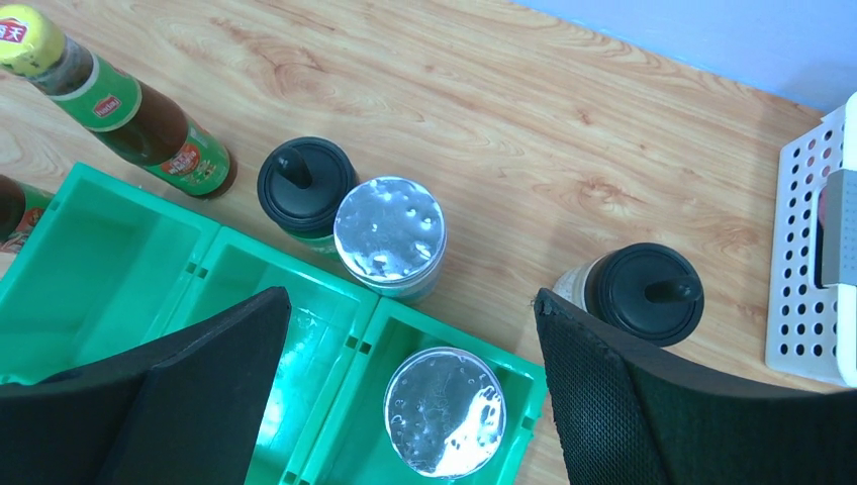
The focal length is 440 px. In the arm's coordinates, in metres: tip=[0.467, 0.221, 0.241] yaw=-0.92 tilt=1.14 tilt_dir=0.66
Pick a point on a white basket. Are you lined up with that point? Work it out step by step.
White basket: pixel (811, 346)
Where the gripper would land if lowered vertically: (418, 326)
Error right in the picture: about 0.272 m
Error up in the picture: about -0.012 m
Picture right, in the arm's axes = (cos(yaw), sin(yaw)) = (cos(-0.92), sin(-0.92)) = (0.606, -0.796)
Picture up, in the arm's axes = (-sin(yaw), cos(yaw)) = (0.796, 0.606)
Move = error right * picture right + error up * picture up = 0.272 * (0.606, -0.796) + (-0.012) * (0.796, 0.606) = (0.155, -0.224) m
New position = tip + move = (0.467, 0.221) + (0.155, -0.224) = (0.622, -0.003) m
Distance to move = sqrt(0.155^2 + (-0.224)^2) = 0.272 m
Lined up (within 0.02 m)? 0.272 >= 0.02, so no
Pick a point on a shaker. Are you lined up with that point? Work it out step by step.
Shaker: pixel (638, 287)
Where the gripper would land if lowered vertically: (418, 326)
Error right in the picture: about 0.129 m
Error up in the picture: about 0.019 m
Picture right, in the arm's axes = (cos(yaw), sin(yaw)) = (cos(-0.92), sin(-0.92)) = (0.606, -0.796)
Picture up, in the arm's axes = (-sin(yaw), cos(yaw)) = (0.796, 0.606)
Move = error right * picture right + error up * picture up = 0.129 * (0.606, -0.796) + 0.019 * (0.796, 0.606) = (0.093, -0.091) m
New position = tip + move = (0.467, 0.221) + (0.093, -0.091) = (0.560, 0.130) m
Distance to move = sqrt(0.093^2 + (-0.091)^2) = 0.130 m
Lined up (within 0.02 m)? 0.130 >= 0.02, so no
